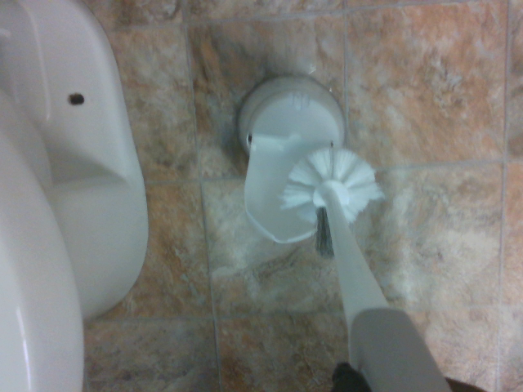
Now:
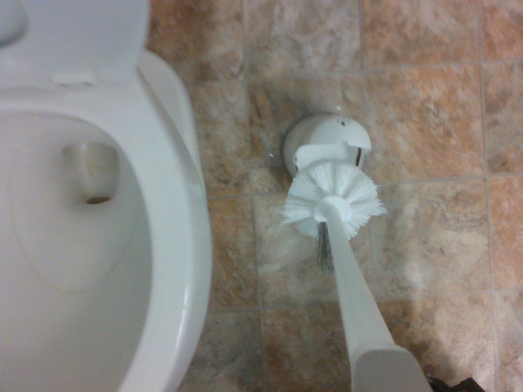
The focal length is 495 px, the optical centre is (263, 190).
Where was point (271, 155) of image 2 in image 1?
[224, 131]
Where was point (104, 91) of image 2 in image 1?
out of view
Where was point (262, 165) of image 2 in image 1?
[212, 143]
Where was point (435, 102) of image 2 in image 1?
[443, 58]
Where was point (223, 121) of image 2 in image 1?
[161, 85]
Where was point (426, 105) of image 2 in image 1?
[431, 63]
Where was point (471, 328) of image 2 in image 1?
[471, 347]
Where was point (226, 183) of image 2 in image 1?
[168, 165]
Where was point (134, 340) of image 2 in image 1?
out of view
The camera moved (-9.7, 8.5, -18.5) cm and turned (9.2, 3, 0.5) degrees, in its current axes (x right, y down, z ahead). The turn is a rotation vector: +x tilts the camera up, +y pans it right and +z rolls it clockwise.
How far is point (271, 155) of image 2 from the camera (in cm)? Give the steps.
Match in image 1: (224, 131)
Lens distortion: small
Corrected for the turn = (224, 131) rotated by (-9.2, -3, -0.5) degrees = (198, 211)
Parallax in x = 198 - 271 = -73 px
Pixels from centre = 198 - 263 = -65 px
Depth = (focal length * move right - pixels from centre * move ahead) / parallax = (495 * (-9.7) - (-65) * (-18.5)) / (-73) = (-4801.5 - 1202.5) / (-73) = -6004 / (-73) = 82.2 cm
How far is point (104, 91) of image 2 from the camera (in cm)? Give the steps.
Match in image 1: out of view, so can't triangulate
Estimated depth ~ 46.0 cm
